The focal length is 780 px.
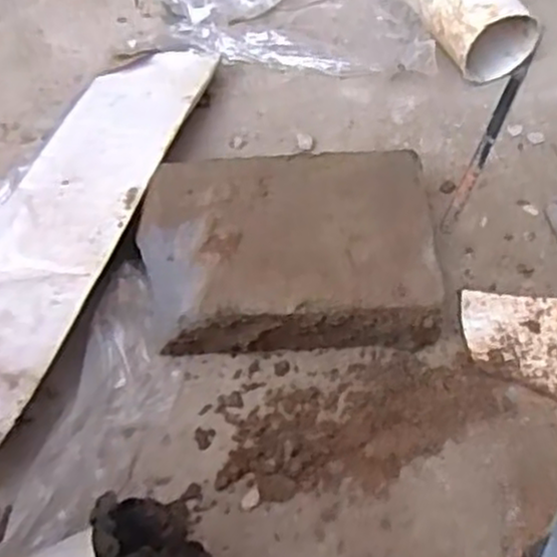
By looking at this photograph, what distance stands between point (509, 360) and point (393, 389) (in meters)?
0.092

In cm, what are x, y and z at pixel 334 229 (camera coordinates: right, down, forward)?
(4.4, -3.8, 59.5)

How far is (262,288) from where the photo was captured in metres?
0.574

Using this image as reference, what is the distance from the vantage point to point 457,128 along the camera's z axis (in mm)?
744

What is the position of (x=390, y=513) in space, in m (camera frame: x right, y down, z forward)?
(0.080, 0.159, 0.561)

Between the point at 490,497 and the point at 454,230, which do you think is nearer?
the point at 490,497

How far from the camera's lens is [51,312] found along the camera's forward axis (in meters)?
0.595

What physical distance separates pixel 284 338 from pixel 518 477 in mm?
196

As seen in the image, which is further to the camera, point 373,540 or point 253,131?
point 253,131

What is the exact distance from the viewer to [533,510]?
0.552m

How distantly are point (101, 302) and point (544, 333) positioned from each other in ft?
1.137

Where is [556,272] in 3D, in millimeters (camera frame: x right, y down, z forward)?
(237, -4, 645)

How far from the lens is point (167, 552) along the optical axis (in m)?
0.499

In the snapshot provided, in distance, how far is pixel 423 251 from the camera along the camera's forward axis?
1.889ft

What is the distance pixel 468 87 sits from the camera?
762 millimetres

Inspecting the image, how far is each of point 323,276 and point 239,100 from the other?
292mm

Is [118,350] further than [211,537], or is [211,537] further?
[118,350]

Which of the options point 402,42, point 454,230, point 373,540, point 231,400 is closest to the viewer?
point 373,540

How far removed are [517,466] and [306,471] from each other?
0.493ft

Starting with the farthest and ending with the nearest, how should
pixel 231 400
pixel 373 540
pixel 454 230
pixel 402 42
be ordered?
pixel 402 42 > pixel 454 230 > pixel 231 400 > pixel 373 540

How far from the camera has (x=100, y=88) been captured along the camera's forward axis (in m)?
0.756

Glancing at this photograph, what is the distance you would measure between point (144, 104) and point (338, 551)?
0.419 meters

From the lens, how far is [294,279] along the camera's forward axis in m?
0.576
